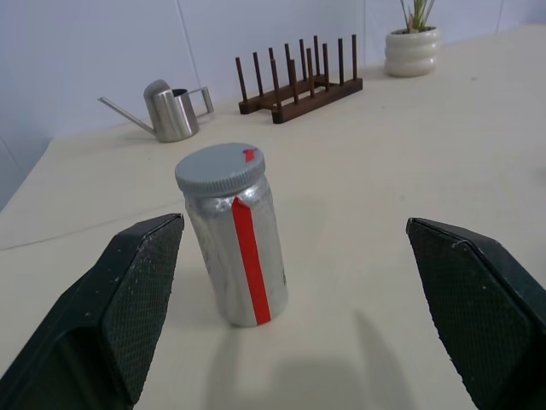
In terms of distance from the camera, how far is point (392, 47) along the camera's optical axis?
60.8 centimetres

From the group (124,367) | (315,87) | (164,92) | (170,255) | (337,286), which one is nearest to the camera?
(124,367)

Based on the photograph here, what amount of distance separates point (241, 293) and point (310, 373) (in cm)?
5.6

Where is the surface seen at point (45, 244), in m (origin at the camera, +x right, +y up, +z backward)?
(-0.221, -0.037, -0.322)

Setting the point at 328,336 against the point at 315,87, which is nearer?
the point at 328,336

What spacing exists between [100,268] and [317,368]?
0.462 feet

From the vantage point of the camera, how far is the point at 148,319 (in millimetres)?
74

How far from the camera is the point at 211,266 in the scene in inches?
7.38

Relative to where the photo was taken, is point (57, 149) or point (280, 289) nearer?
point (280, 289)

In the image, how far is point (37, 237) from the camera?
1.100ft

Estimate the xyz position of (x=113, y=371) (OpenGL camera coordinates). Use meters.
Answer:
(-0.029, -0.031, -0.061)

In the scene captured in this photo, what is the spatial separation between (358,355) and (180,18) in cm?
62.6

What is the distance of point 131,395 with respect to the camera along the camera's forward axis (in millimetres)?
66

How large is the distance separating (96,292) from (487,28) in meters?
1.060

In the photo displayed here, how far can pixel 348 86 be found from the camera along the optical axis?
0.574 m

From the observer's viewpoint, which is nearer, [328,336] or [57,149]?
[328,336]

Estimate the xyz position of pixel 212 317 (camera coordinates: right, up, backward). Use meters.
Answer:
(-0.039, -0.071, -0.213)

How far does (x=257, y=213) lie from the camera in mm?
173

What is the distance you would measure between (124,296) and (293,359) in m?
0.139

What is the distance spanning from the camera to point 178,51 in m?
0.616

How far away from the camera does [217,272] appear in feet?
0.613

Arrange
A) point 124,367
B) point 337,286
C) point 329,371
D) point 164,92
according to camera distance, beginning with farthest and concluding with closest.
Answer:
1. point 164,92
2. point 337,286
3. point 329,371
4. point 124,367
